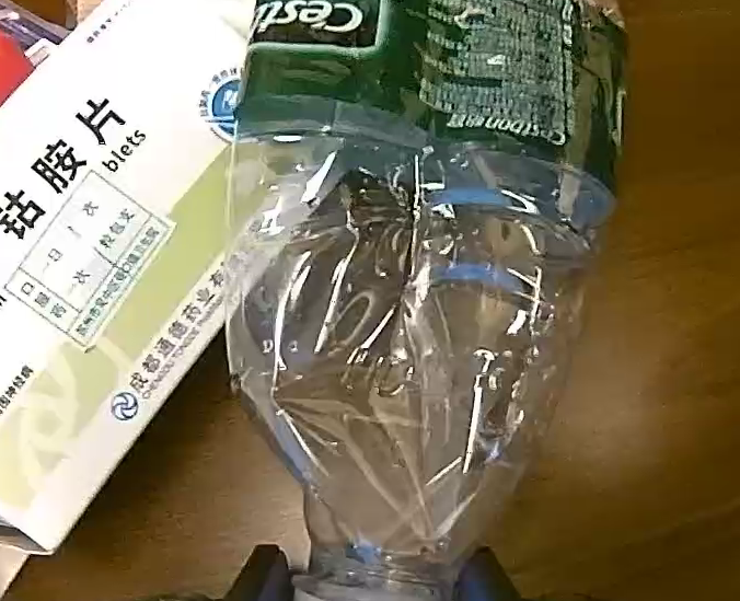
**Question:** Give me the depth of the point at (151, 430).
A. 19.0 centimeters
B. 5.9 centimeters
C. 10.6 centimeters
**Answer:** A.

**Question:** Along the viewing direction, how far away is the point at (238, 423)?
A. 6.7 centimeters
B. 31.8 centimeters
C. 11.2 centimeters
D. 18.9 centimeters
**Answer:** D.

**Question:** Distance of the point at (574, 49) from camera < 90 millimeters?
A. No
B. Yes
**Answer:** A.

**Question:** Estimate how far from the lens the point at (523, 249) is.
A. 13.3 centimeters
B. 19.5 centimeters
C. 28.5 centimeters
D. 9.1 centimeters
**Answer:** A.

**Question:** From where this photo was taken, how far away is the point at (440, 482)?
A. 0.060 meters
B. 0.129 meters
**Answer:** B.

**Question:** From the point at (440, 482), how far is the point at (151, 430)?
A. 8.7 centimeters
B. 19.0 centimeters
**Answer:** A.

